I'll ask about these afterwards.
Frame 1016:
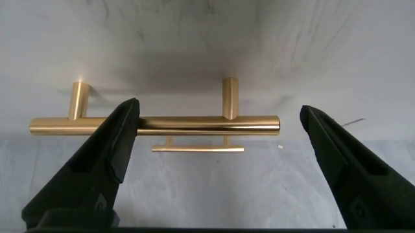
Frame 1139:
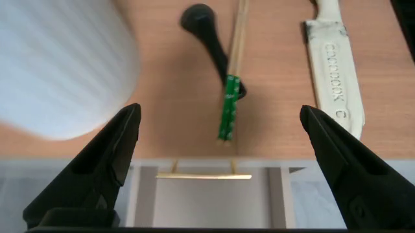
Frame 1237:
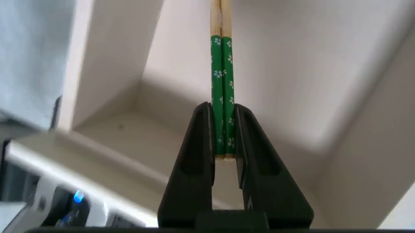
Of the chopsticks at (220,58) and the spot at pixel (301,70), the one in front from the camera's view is the chopsticks at (220,58).
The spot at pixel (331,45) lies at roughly 278 millimetres from the camera.
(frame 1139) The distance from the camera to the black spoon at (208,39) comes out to 244 millimetres.
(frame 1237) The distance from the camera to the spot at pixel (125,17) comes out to 264 millimetres.
